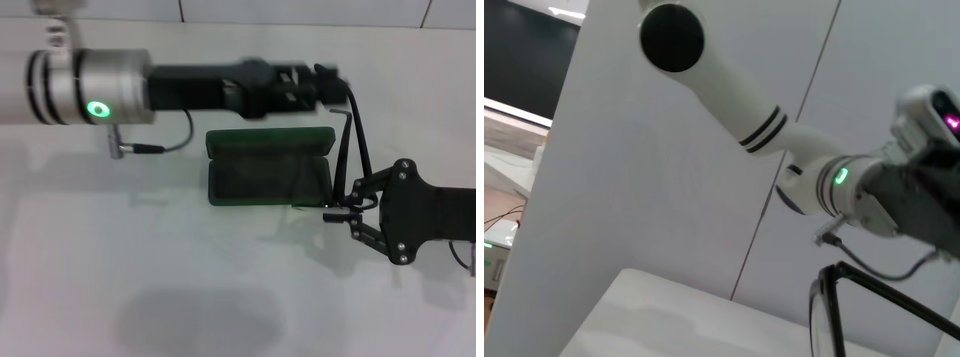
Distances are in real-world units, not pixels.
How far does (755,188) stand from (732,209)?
1.89 inches

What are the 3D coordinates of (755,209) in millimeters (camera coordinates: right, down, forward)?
(44, 47, 708)

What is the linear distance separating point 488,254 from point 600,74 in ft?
3.014

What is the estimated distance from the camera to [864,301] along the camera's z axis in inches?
28.87

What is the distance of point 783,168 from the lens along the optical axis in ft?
2.310

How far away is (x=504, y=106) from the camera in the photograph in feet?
12.232

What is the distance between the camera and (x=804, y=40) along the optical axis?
2.252ft

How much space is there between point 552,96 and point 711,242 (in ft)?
11.254

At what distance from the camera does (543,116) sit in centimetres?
376.4

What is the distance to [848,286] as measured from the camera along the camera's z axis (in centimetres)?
73.0

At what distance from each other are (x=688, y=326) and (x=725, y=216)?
0.193 m

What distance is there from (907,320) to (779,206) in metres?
0.282

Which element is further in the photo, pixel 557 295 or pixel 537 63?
pixel 537 63

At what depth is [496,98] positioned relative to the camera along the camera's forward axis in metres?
3.736

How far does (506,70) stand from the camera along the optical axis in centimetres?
371.5

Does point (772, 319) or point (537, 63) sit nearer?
point (772, 319)

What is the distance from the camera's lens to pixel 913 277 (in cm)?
73.4

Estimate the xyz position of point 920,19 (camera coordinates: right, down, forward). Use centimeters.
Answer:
(29.4, -24.5, 69.2)

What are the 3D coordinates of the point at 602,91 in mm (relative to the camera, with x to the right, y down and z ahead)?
(-186, -131, 675)

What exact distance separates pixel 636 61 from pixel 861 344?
0.566 metres

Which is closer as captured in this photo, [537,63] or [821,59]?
[821,59]
